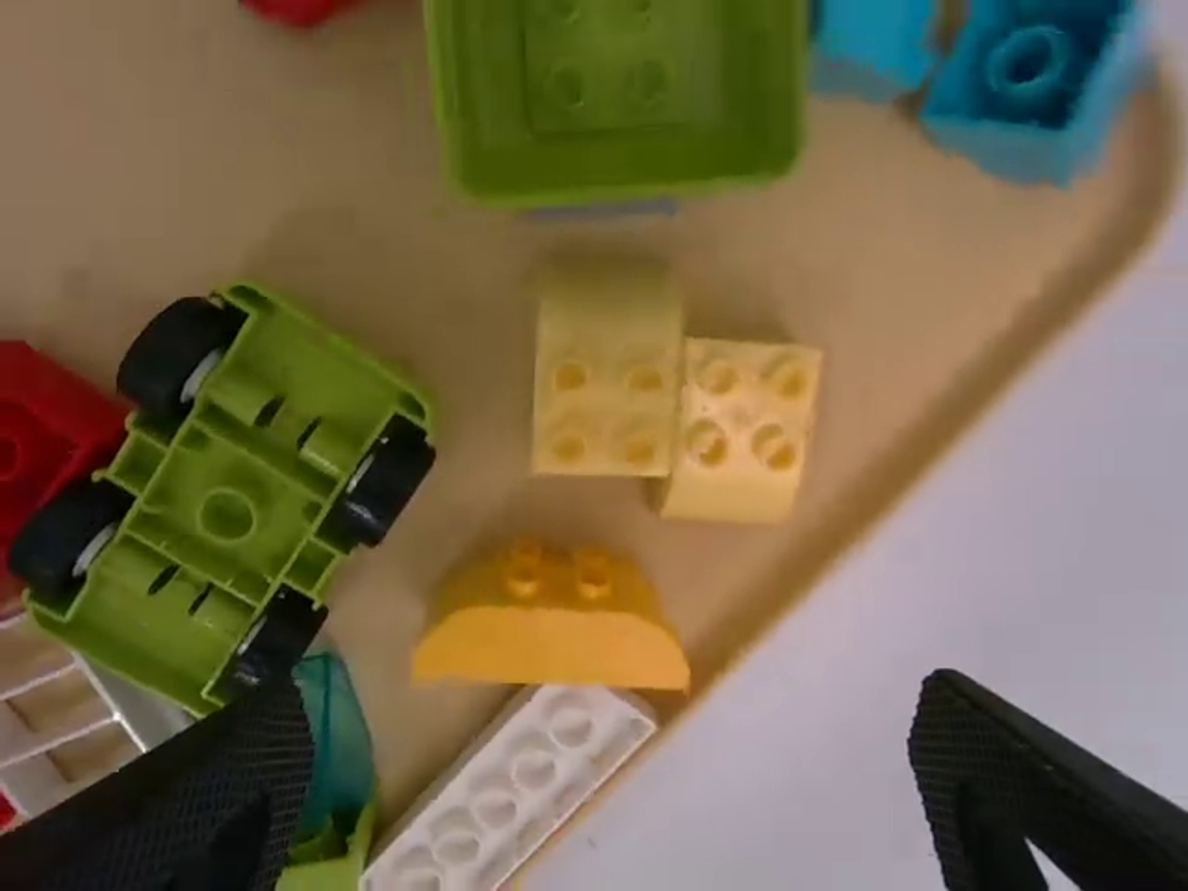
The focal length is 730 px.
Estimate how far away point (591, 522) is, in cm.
19.9
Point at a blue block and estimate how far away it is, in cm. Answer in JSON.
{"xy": [1029, 93], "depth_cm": 15.8}
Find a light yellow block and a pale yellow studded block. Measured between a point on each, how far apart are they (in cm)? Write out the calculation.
Light yellow block: at (748, 394), depth ≈ 17.6 cm
Pale yellow studded block: at (613, 314), depth ≈ 17.1 cm
Difference in the image plane ≈ 3.8 cm
Depth difference = 17.6 - 17.1 = 0.5 cm
Straight-line distance = sqrt(difference in the image plane^2 + depth difference^2) = sqrt(3.8^2 + 0.5^2) = 3.8 cm
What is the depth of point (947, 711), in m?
0.086
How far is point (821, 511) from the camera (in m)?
0.204
